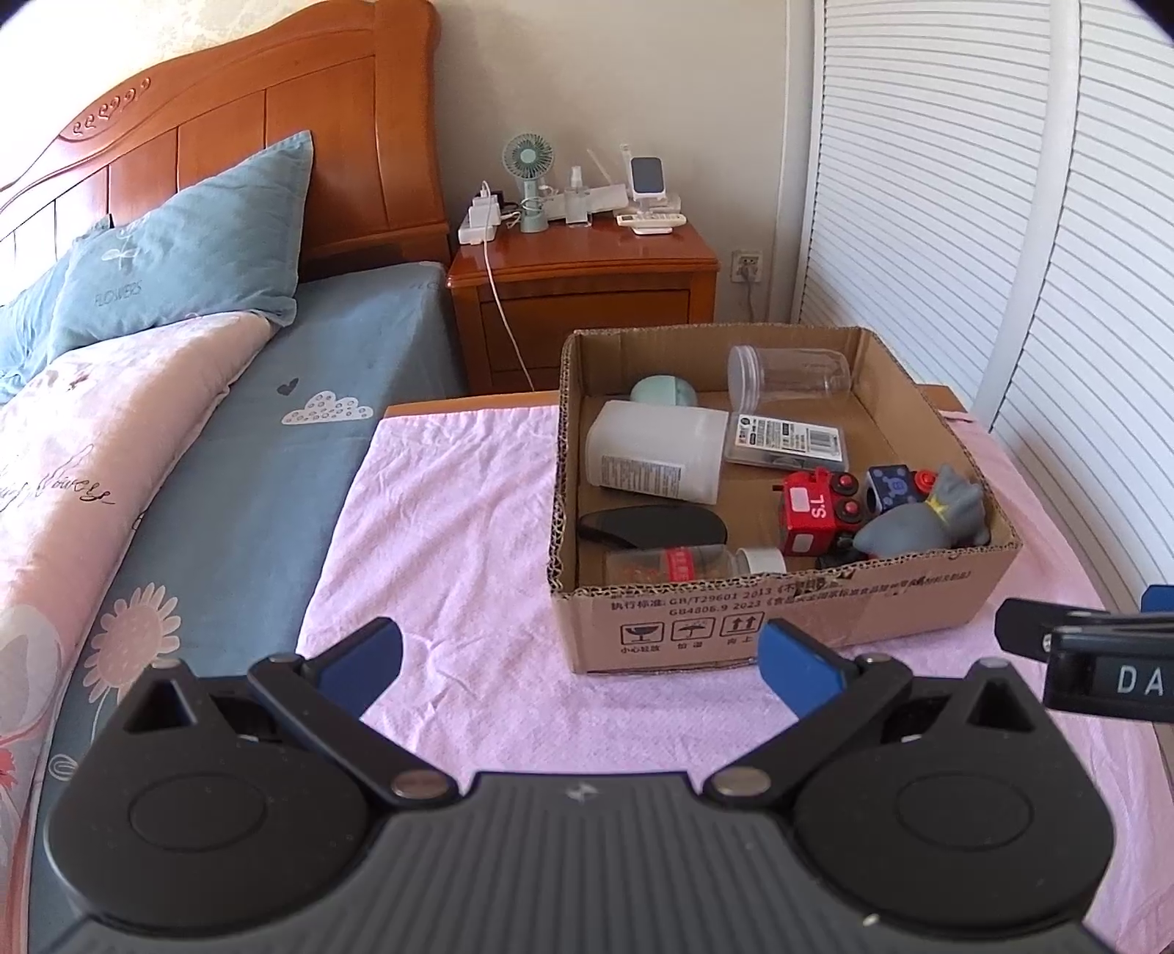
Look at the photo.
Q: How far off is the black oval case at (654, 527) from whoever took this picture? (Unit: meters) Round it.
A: about 0.32 meters
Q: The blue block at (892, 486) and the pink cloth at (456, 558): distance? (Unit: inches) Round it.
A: about 11 inches
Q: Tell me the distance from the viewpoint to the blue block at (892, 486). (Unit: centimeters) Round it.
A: about 30 centimeters
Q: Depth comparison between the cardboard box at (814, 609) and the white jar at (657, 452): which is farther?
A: the white jar
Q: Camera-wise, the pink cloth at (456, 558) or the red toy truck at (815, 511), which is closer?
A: the red toy truck
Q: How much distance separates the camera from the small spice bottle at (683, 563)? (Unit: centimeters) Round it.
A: about 26 centimeters
